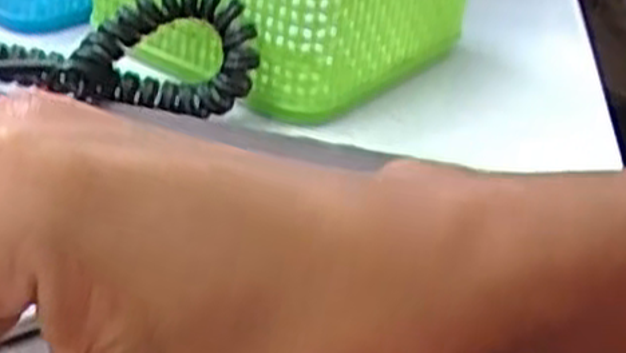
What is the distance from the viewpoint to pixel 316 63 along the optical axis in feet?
1.306

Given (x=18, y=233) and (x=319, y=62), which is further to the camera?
(x=319, y=62)

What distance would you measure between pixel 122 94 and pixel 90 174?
0.785ft

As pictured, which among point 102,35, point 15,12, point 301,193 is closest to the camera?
point 301,193

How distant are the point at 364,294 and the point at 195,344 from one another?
0.033m

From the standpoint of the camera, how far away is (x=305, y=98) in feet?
1.325

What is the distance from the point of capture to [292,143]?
15.47 inches

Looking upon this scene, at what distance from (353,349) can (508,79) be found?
0.327 metres

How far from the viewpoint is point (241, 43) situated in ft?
1.262

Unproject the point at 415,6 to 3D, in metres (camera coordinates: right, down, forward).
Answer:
(0.042, -0.071, 0.438)

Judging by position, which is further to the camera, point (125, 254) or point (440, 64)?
point (440, 64)

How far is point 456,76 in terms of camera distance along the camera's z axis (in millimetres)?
472

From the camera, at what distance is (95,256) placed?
0.160 metres

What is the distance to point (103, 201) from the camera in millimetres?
162

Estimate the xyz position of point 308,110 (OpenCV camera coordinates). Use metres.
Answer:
(-0.002, -0.026, 0.406)

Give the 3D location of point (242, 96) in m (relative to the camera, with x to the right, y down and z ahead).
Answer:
(-0.027, -0.030, 0.400)

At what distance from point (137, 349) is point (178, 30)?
26.7 cm

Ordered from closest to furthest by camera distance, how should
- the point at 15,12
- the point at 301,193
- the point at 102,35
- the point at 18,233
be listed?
1. the point at 18,233
2. the point at 301,193
3. the point at 102,35
4. the point at 15,12

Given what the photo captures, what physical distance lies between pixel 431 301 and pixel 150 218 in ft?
0.188

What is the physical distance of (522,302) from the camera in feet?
0.686

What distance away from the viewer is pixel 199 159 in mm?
176

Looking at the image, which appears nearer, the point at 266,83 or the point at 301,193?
the point at 301,193
